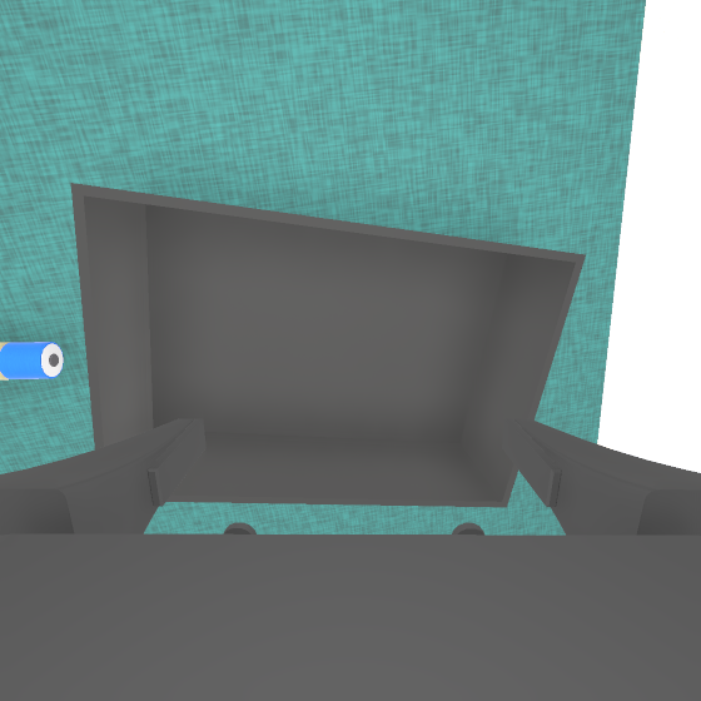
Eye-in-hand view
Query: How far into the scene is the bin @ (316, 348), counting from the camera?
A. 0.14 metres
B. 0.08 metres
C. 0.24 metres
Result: C.
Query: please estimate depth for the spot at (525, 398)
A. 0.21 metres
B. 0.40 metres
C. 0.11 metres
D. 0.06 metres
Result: A.
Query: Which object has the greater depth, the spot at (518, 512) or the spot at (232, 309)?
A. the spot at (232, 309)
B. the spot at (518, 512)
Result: B.
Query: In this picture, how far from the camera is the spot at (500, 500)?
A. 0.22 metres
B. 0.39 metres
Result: A.
